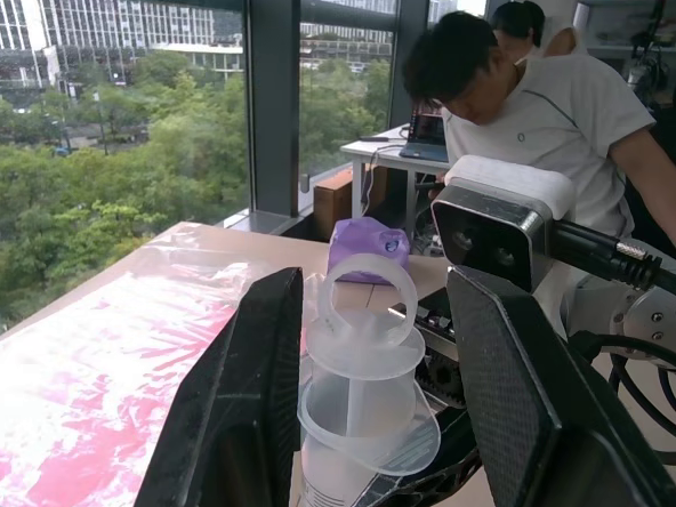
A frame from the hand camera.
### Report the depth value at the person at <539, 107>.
0.908m

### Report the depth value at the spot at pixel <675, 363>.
0.218m

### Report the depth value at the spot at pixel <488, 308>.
0.080m

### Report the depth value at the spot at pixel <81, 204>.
1.018m

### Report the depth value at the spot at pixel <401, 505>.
0.115m

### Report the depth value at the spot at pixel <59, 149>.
0.943m

